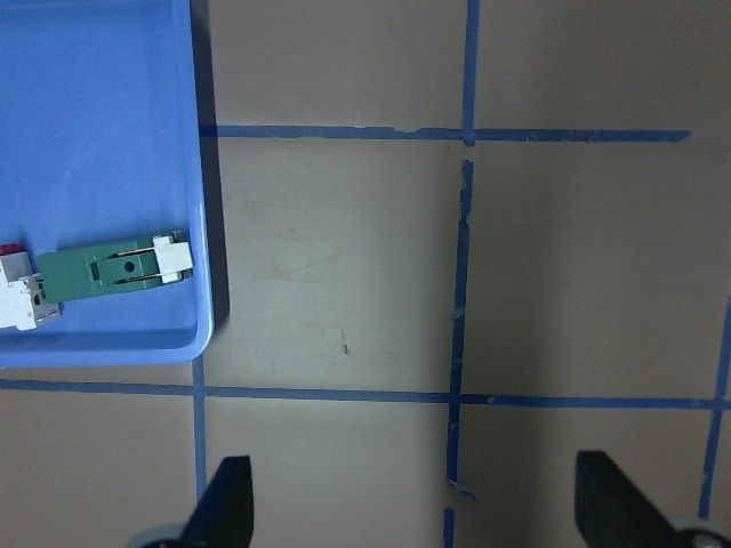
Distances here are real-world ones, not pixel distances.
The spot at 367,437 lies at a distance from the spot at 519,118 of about 12.6 in.
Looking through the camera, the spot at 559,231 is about 18.2 in away.
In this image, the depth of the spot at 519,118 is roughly 17.6 in.
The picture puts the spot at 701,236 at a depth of 18.0 in.
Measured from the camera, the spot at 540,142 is 17.7 in away.
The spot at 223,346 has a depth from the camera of 19.4 in.
